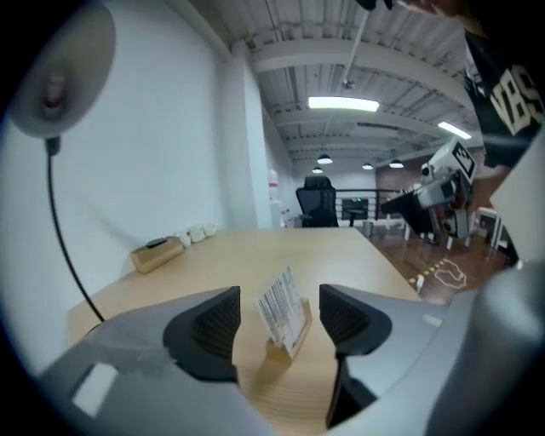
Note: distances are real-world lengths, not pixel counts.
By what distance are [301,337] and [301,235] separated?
0.532 meters

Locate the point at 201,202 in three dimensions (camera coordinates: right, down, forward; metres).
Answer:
(-0.524, -0.142, 0.829)

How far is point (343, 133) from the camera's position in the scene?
3550mm

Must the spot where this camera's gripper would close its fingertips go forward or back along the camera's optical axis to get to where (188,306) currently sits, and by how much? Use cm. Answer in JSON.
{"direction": "back", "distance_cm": 5.9}

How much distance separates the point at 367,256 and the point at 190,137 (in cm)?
116.8

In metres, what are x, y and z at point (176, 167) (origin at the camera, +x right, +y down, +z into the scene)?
(-0.577, -0.321, 0.608)

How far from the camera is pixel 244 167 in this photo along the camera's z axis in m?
1.098

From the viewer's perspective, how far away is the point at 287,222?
305.8cm

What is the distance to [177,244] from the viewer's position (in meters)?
0.522

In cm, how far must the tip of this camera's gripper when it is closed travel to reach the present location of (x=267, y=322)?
7.1

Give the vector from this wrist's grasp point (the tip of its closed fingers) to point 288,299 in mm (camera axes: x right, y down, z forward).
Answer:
(10, 59, 61)

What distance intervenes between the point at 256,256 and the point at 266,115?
2760 millimetres

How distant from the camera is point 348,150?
159.39 inches

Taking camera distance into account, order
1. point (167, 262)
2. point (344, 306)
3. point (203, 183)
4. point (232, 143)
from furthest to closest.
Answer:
point (232, 143)
point (203, 183)
point (167, 262)
point (344, 306)

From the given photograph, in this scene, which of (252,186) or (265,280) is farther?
(252,186)

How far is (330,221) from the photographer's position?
4.887ft

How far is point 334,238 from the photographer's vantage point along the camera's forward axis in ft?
1.970

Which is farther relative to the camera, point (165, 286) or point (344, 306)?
point (165, 286)

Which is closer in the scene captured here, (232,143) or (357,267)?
(357,267)

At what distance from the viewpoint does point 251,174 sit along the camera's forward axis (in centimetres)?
111.3

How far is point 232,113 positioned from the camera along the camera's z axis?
3.181ft

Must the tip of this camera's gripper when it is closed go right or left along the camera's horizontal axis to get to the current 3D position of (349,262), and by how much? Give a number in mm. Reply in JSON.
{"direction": "right", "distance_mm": 239}

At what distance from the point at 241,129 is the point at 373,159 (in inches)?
210.05

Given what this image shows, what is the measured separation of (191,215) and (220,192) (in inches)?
14.88

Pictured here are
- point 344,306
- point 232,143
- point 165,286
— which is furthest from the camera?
point 232,143

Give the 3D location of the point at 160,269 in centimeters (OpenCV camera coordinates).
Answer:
(-45.9, 18.8, 39.5)

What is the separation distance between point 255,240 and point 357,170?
5.233 metres
